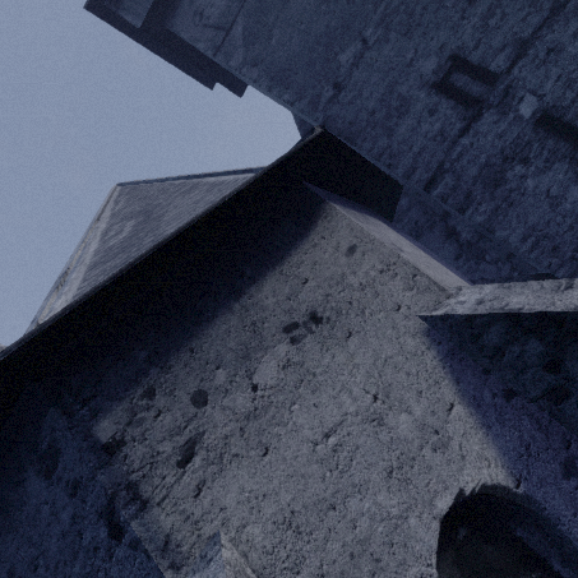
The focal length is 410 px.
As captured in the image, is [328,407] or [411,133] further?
[411,133]

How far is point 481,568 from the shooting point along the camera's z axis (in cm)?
321

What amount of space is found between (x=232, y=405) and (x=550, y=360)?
8.87ft

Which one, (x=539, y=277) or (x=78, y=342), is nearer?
(x=78, y=342)

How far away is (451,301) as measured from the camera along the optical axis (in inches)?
157

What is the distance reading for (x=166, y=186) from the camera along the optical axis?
6705 mm

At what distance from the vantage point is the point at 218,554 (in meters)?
3.08

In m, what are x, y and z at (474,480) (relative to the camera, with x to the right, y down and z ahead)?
(1.49, 1.51, 3.35)

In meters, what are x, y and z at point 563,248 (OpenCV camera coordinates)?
(3.85, -0.58, 5.40)

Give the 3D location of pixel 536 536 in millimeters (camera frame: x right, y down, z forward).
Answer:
(1956, 1924, 3297)

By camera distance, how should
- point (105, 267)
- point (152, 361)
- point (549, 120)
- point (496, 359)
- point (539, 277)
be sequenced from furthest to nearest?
point (539, 277)
point (549, 120)
point (105, 267)
point (152, 361)
point (496, 359)

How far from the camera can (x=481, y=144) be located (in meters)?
5.82

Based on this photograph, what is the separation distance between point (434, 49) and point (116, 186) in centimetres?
652

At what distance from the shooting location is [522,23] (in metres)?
5.42

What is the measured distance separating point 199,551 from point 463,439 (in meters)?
2.22

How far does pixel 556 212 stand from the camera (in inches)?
213

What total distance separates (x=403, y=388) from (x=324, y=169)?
2872 millimetres

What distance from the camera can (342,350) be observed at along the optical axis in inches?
153

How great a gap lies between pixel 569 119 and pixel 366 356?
15.1 feet

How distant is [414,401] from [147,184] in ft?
19.8

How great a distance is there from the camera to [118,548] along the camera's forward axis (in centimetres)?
345

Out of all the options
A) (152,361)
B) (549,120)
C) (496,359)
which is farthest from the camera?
(549,120)

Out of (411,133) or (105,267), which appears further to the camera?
(411,133)
